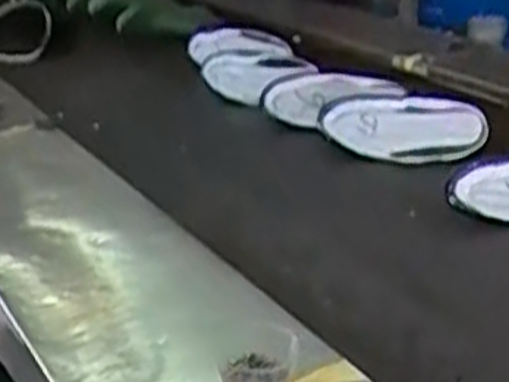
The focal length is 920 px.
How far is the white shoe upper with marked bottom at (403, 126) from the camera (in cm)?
126.9
